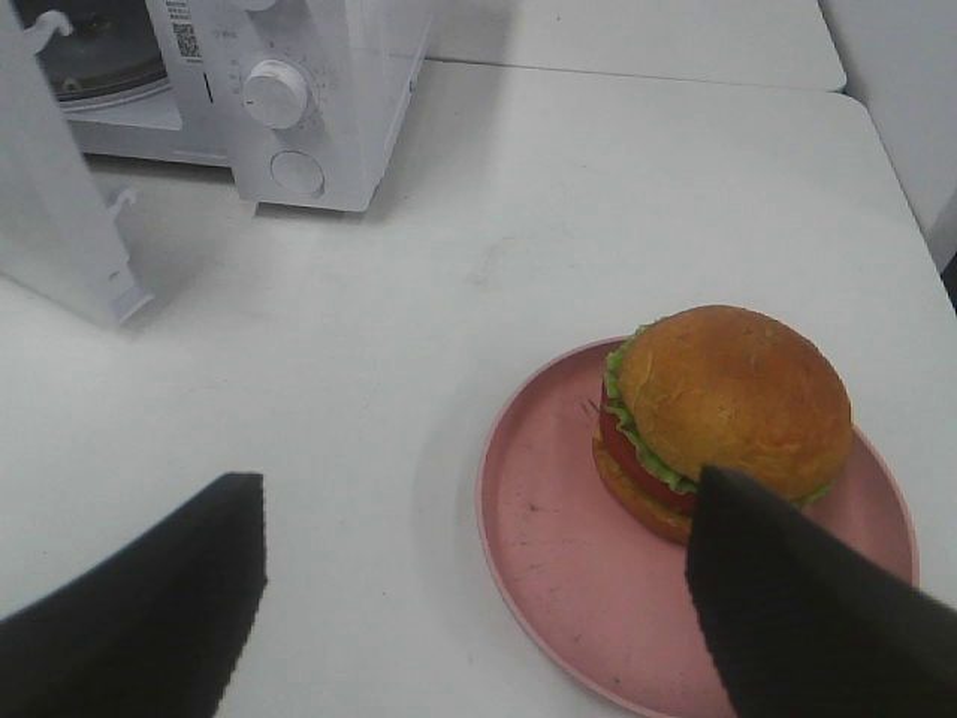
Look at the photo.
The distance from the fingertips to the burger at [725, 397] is 23cm.
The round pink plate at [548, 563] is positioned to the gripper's right.
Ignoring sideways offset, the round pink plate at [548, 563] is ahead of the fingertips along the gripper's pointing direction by 21cm.
